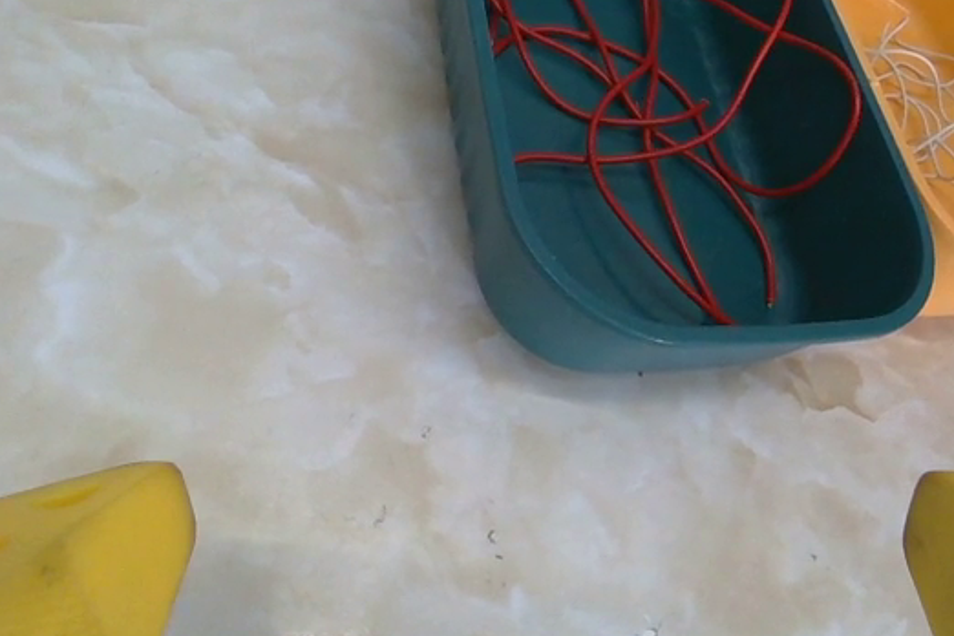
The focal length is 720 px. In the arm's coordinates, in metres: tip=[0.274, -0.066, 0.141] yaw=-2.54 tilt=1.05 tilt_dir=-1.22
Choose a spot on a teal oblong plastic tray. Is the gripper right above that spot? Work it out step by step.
Teal oblong plastic tray: at (569, 282)
Going straight down, the gripper lands at: (359, 591)
Offset right in the image ≈ 0.032 m
Offset up in the image ≈ 0.069 m
Image right, in the arm's axes = (cos(yaw), sin(yaw)) = (cos(-2.54), sin(-2.54)) = (-0.824, -0.566)
Image up, in the arm's axes = (-sin(yaw), cos(yaw)) = (0.566, -0.824)
Move = offset right × image right + offset up × image up = 0.032 × (-0.824, -0.566) + 0.069 × (0.566, -0.824) = (0.013, -0.075) m
New position = tip + move = (0.274, -0.066) + (0.013, -0.075) = (0.287, -0.141) m
Distance to move = √(0.013² + (-0.075)²) = 0.076 m
Lined up (within 0.02 m)? 0.076 ≥ 0.02, so no
